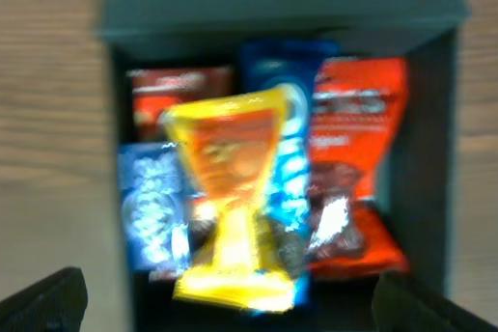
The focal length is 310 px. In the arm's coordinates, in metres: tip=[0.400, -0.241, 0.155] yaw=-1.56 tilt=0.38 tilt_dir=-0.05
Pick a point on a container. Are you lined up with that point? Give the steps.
Container: pixel (159, 33)
Spot straight below the gripper: (222, 229)
Offset right in the image ≈ -0.034 m
Offset up in the image ≈ 0.103 m
Image right, in the arm's axes = (cos(yaw), sin(yaw)) = (cos(-1.56), sin(-1.56)) = (0.011, -1.000)
Image up, in the arm's axes = (-sin(yaw), cos(yaw)) = (1.000, 0.011)
Move = offset right × image right + offset up × image up = -0.034 × (0.011, -1.000) + 0.103 × (1.000, 0.011) = (0.103, 0.035) m
Goal = tip + move = (0.400, -0.241) + (0.103, 0.035) = (0.503, -0.206) m
Length of the move = √(0.103² + 0.035²) = 0.109 m
Lined up (within 0.02 m)? 0.109 ≥ 0.02, so no
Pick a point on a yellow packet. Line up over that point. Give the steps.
Yellow packet: pixel (226, 129)
Spot straight below the gripper: (222, 229)
Offset right in the image ≈ 0.002 m
Offset up in the image ≈ 0.052 m
Image right, in the arm's axes = (cos(yaw), sin(yaw)) = (cos(-1.56), sin(-1.56)) = (0.011, -1.000)
Image up, in the arm's axes = (-sin(yaw), cos(yaw)) = (1.000, 0.011)
Move = offset right × image right + offset up × image up = 0.002 × (0.011, -1.000) + 0.052 × (1.000, 0.011) = (0.052, -0.001) m
Goal = tip + move = (0.400, -0.241) + (0.052, -0.001) = (0.452, -0.242) m
Length of the move = √(0.052² + (-0.001)²) = 0.052 m
Lined up before moving (within 0.02 m)? 0.052 ≥ 0.02, so no
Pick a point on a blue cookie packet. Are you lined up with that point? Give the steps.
Blue cookie packet: pixel (151, 179)
Spot straight below the gripper: (222, 229)
Offset right in the image ≈ -0.040 m
Offset up in the image ≈ 0.024 m
Image right, in the arm's axes = (cos(yaw), sin(yaw)) = (cos(-1.56), sin(-1.56)) = (0.011, -1.000)
Image up, in the arm's axes = (-sin(yaw), cos(yaw)) = (1.000, 0.011)
Move = offset right × image right + offset up × image up = -0.040 × (0.011, -1.000) + 0.024 × (1.000, 0.011) = (0.024, 0.040) m
Goal = tip + move = (0.400, -0.241) + (0.024, 0.040) = (0.424, -0.201) m
Length of the move = √(0.024² + 0.040²) = 0.047 m
Lined up (within 0.02 m)? 0.047 ≥ 0.02, so no
